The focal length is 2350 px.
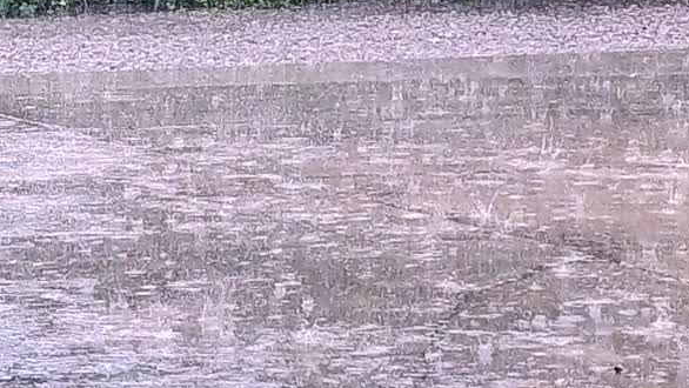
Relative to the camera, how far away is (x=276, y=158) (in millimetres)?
8334

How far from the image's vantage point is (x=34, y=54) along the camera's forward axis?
11.7 m

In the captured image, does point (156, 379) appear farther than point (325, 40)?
No

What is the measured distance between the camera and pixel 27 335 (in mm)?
5568

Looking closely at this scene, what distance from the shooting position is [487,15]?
1337 cm

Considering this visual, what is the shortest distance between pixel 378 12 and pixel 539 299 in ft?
25.6

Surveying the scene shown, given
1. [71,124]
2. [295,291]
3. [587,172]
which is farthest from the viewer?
[71,124]

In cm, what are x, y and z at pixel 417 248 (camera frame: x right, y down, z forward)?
(20, 15, 654)

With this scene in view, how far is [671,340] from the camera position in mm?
5324

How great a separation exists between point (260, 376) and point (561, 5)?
29.5ft

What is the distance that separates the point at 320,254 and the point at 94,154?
2200 millimetres

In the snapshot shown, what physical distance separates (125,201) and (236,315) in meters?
1.82

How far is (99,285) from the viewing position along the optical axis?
6.16 m

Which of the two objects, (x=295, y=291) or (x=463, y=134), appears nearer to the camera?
(x=295, y=291)

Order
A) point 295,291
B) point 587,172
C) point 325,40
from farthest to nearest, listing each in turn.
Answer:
point 325,40, point 587,172, point 295,291

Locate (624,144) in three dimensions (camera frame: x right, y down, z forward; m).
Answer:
(1.02, -0.18, 8.49)

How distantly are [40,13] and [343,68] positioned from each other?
3.40 metres

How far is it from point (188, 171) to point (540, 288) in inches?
94.2

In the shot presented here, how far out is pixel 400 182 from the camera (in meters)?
7.70

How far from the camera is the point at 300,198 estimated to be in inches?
293

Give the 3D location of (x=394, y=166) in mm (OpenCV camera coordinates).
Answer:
(171, -95, 8059)

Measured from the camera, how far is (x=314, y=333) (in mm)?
5515

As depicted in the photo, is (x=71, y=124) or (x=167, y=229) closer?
(x=167, y=229)
